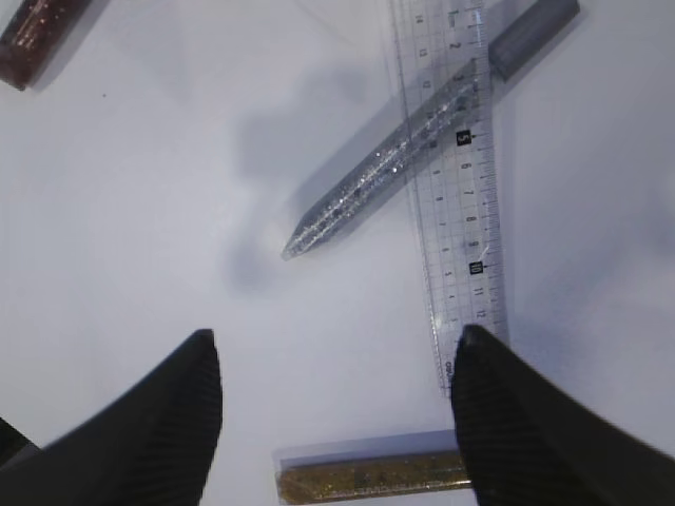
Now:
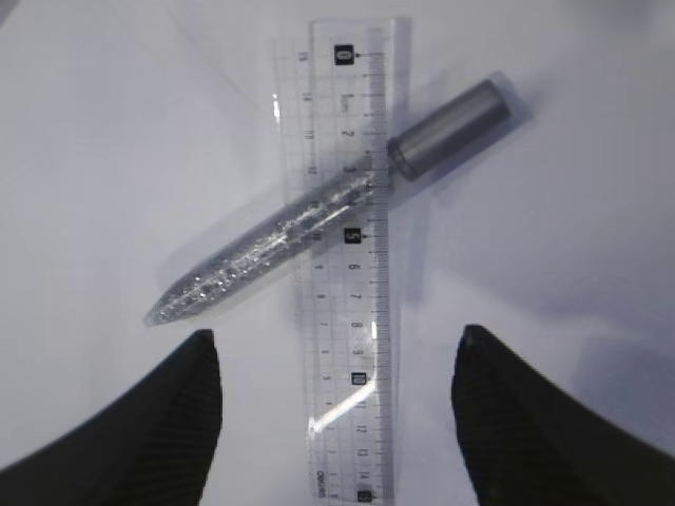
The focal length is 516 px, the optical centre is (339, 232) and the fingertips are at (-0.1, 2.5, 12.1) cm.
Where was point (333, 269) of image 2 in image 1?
[448, 171]
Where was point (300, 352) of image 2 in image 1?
[423, 255]
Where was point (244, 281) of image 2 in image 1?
[370, 200]
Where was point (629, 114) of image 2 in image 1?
out of view
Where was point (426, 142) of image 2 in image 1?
[516, 44]
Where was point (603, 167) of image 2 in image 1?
out of view
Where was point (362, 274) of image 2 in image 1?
[473, 171]
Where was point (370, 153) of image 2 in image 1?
[474, 60]
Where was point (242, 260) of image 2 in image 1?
[368, 179]
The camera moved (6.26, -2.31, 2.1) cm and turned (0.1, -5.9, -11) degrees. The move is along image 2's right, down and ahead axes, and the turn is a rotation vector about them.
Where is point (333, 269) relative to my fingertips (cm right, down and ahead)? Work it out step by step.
Match in image 1: (448, 171)
Lens distortion: small
Corrected for the turn = (448, 171) rotated by (-0.1, 5.9, 11) degrees = (515, 198)
Shift in x = 515 - 333 = 182 px
Pixels from centre = 515 - 339 = 176 px
Depth = (focal length × move right - pixels from centre × move ahead) / shift = (516 × 6.26 - 176 × 2.1) / 182 = (3230.16 - 369.6) / 182 = 2860.56 / 182 = 15.7 cm
Right of the camera = (x - centre x) × depth / focal length = (333 - 339) × 15.7 / 516 = -0.2 cm
Down from the camera = (y - centre y) × depth / focal length = (269 - 232) × 15.7 / 516 = 1.1 cm
Offset = (right, down, depth) - fingertips = (-0.2, 1.1, 15.7) - (-0.1, 2.5, 12.1) = (-0.1, -1.4, 3.6) cm
Between the fingers? no
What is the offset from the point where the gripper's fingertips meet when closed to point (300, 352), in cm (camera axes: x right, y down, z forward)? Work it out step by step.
Match in image 1: (423, 255)
Lens distortion: small
Corrected for the turn = (423, 255) rotated by (-0.1, 5.9, 11) degrees = (472, 278)
Shift in x = 472 - 300 = 172 px
Pixels from centre = 472 - 339 = 133 px
Depth = (focal length × move right - pixels from centre × move ahead) / shift = (516 × 6.26 - 133 × 2.1) / 172 = (3230.16 - 279.3) / 172 = 2950.86 / 172 = 17.2 cm
Right of the camera = (x - centre x) × depth / focal length = (300 - 339) × 17.2 / 516 = -1.3 cm
Down from the camera = (y - centre y) × depth / focal length = (352 - 232) × 17.2 / 516 = 4.0 cm
Offset = (right, down, depth) - fingertips = (-1.3, 4.0, 17.2) - (-0.1, 2.5, 12.1) = (-1.2, 1.5, 5.1) cm
Between the fingers? no
